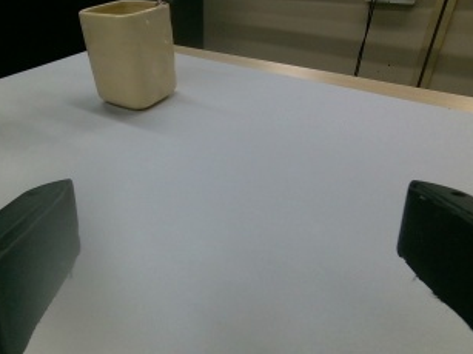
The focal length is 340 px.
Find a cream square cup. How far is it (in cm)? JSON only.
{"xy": [127, 25], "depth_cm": 34.4}
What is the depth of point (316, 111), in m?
0.38
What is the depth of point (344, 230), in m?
0.23
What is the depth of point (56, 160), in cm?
32.6
